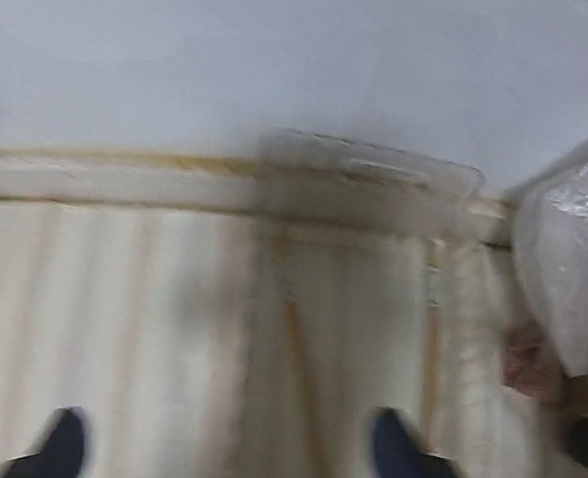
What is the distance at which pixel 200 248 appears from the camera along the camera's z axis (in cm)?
32.4

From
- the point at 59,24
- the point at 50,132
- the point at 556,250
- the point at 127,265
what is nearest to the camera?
the point at 59,24

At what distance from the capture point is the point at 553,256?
246mm

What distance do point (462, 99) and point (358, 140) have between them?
74 mm

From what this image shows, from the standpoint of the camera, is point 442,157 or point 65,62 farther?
point 442,157

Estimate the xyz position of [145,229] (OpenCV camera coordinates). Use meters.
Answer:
(-0.110, -0.009, 0.323)

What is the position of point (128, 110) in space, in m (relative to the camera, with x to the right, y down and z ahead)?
(-0.100, -0.082, 0.259)

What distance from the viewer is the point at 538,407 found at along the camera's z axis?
0.314 metres

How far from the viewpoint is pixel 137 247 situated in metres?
0.315

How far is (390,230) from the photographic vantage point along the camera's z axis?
1.159 feet

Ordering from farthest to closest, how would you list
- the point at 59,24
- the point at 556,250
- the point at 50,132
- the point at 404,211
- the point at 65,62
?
the point at 404,211 > the point at 50,132 > the point at 556,250 > the point at 65,62 > the point at 59,24

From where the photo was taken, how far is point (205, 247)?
12.78 inches

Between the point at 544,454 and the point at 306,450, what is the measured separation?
0.206 metres

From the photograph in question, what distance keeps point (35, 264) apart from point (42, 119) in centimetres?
11.0

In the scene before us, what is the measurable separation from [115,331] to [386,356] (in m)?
0.191

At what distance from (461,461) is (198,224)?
0.869 feet

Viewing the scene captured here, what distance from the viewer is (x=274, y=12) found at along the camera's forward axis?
19.9 centimetres

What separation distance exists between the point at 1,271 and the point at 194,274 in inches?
5.93

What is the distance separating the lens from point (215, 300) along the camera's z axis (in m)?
0.308

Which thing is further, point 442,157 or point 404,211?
point 404,211

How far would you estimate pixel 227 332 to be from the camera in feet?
0.982

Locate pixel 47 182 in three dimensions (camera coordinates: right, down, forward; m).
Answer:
(-0.183, -0.047, 0.301)

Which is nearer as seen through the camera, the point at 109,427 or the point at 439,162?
the point at 109,427
